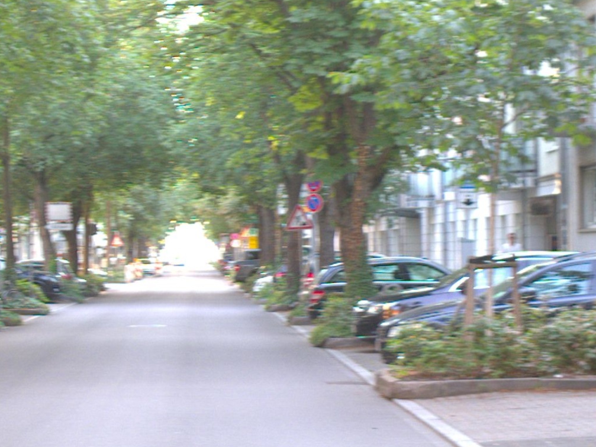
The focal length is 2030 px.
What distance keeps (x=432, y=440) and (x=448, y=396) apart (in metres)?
4.23

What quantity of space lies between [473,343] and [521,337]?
1.71ft

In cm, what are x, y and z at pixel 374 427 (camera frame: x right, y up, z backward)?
(70, -187, -1868)

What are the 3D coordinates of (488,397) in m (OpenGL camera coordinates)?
(2.03, -1.84, -21.67)

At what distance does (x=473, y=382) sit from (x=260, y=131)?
1568 inches

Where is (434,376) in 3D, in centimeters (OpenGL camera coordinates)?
(150, -168, -2250)

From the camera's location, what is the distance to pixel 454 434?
18.1 m

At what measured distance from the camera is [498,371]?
77.1ft

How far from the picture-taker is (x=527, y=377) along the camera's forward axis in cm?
2212

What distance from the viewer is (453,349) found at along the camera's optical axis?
22.3 metres

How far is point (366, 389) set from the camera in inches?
941

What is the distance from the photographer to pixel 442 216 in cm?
7900

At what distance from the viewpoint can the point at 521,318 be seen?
24.0m

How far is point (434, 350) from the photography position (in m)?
22.5

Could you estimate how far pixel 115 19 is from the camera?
4655cm
